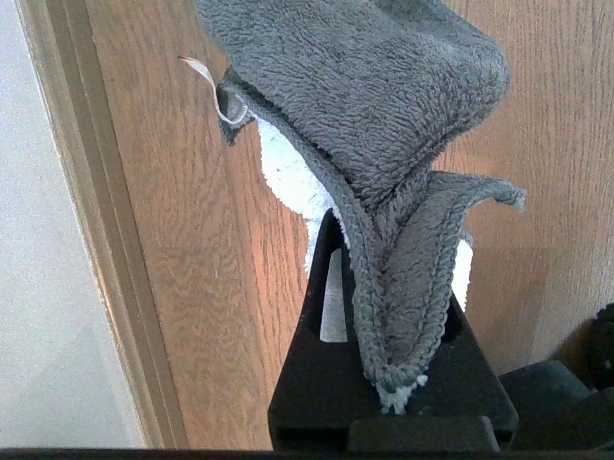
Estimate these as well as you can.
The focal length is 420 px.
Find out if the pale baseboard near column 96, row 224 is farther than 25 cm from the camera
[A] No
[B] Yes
B

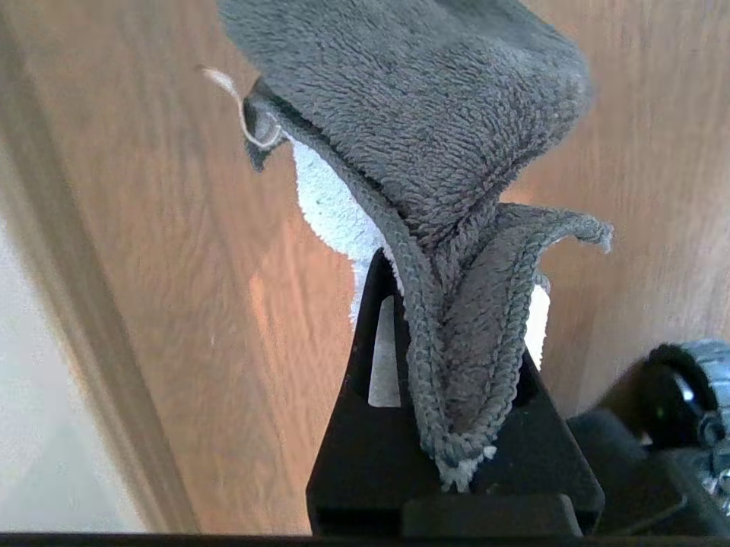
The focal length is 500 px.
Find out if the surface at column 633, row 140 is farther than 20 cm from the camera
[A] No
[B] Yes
B

